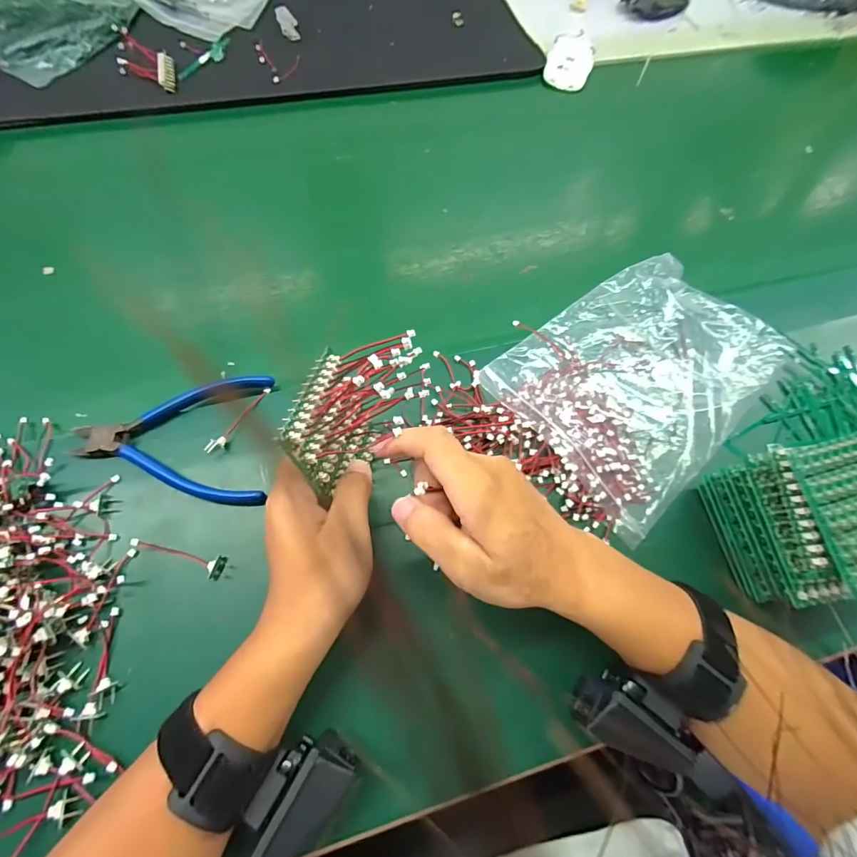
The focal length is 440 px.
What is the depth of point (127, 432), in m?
0.31
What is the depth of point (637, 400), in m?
0.35
